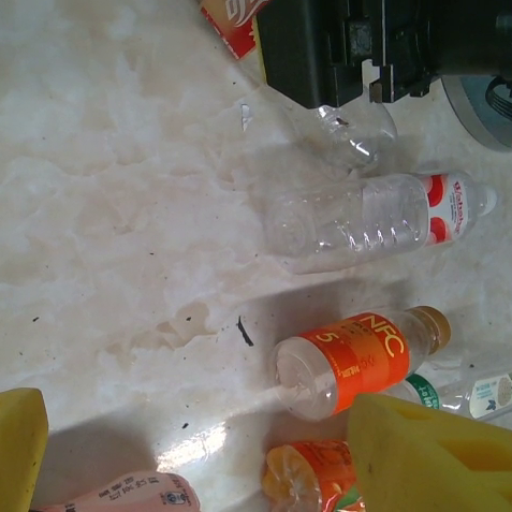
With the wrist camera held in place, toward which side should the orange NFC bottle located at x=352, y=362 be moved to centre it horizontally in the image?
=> Left.
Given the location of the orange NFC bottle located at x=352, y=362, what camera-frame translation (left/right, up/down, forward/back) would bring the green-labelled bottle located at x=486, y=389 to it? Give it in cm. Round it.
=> 14 cm left, 4 cm up, 6 cm back.
